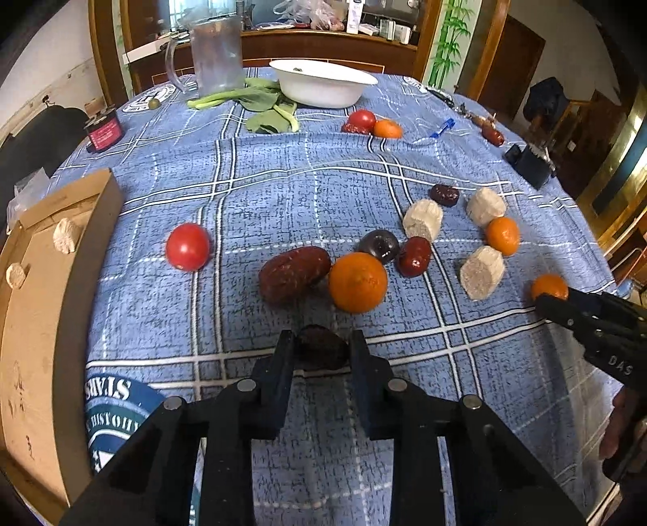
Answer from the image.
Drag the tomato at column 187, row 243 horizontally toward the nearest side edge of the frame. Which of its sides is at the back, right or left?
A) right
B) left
A) right
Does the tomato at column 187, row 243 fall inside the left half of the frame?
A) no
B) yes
B) yes
